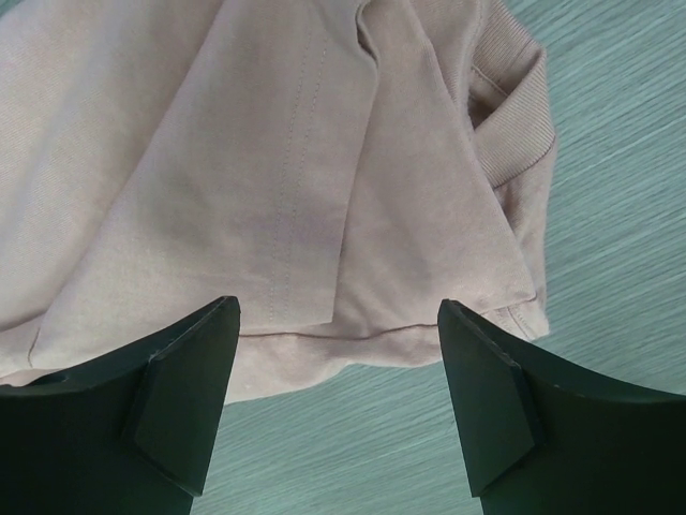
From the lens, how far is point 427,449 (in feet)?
0.781

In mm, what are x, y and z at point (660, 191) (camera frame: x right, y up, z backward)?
(126, 26, -165)

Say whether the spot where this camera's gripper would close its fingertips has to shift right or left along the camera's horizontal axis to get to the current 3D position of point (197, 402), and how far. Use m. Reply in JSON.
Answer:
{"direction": "left", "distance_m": 0.036}

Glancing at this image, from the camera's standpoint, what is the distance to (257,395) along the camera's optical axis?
7.82 inches

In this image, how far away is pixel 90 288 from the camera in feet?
0.542

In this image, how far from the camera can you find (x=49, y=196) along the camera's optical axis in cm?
16.8

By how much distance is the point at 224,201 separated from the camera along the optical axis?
156 millimetres

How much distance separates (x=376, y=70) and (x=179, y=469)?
0.426 ft

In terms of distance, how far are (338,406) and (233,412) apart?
5.9 cm

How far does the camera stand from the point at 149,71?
0.496 ft

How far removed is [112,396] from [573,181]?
0.170 metres

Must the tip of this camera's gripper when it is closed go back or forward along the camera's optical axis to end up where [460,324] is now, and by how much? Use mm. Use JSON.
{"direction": "back", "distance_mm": 24}

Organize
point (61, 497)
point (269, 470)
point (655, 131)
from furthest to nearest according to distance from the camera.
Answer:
point (269, 470) > point (655, 131) > point (61, 497)

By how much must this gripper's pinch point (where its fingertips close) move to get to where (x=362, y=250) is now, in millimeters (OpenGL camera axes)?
(10, 21, -20)

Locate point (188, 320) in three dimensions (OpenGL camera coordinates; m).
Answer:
(-0.045, -0.018, -0.119)

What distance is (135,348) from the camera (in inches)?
3.79

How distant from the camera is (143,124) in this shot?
160mm

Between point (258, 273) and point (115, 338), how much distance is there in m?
0.068

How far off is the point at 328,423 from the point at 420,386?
56 millimetres

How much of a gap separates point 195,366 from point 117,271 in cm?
7.7

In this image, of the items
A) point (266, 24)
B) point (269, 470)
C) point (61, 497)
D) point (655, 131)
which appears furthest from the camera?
point (269, 470)

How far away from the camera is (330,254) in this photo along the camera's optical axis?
0.168 m

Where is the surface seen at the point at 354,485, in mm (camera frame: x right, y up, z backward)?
(6, -140, -255)

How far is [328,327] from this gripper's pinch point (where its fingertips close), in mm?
37

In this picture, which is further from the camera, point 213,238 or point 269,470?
point 269,470

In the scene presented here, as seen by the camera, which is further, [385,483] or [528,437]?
[385,483]
